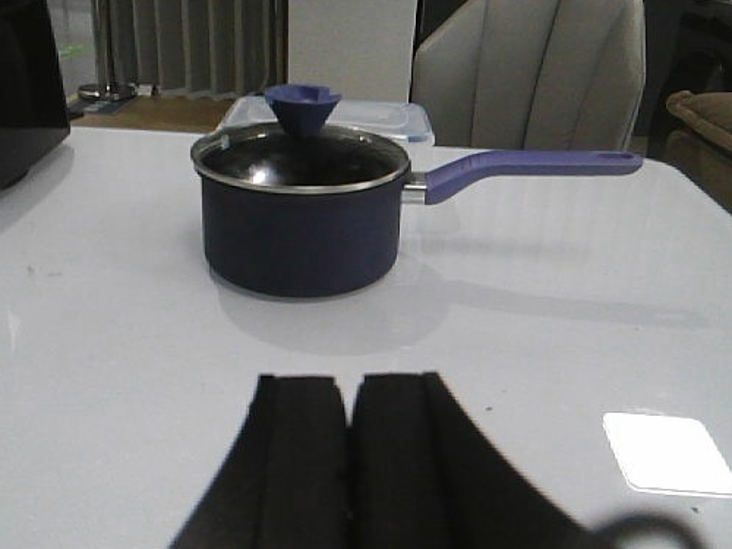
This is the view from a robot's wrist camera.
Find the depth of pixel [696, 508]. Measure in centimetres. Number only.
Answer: 38.2
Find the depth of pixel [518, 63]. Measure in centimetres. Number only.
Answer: 157.4
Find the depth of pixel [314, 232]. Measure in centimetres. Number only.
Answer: 51.4
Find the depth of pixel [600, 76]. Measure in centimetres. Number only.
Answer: 145.1
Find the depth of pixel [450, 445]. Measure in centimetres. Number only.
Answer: 9.7
